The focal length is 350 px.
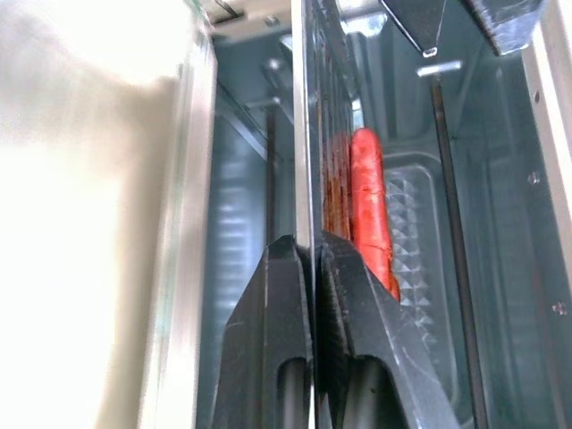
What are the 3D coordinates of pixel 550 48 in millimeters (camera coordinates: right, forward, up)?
(102, 132, 63)

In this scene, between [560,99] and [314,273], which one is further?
[560,99]

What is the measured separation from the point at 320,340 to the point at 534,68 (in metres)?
0.14

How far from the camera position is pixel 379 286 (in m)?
0.07

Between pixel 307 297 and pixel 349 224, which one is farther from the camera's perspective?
pixel 349 224

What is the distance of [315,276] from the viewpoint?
0.249 feet

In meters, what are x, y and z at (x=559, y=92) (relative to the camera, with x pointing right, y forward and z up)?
(0.104, 0.131, 0.046)

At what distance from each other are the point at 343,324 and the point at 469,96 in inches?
9.25

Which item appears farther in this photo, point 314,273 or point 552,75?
point 552,75

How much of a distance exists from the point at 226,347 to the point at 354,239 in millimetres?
101

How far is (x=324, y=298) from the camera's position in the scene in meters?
0.07

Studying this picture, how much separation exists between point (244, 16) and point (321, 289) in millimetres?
177

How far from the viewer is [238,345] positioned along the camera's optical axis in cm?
6.0

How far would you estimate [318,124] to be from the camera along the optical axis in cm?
10.5

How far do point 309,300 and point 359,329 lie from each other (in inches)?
0.64

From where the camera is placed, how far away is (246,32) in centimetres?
19.7

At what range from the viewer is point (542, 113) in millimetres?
135

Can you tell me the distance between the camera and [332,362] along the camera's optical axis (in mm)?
64

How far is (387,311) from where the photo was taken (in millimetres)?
63

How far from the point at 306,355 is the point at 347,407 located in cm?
1.4

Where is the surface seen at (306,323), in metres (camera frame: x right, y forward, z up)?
(0.004, 0.061, -0.019)
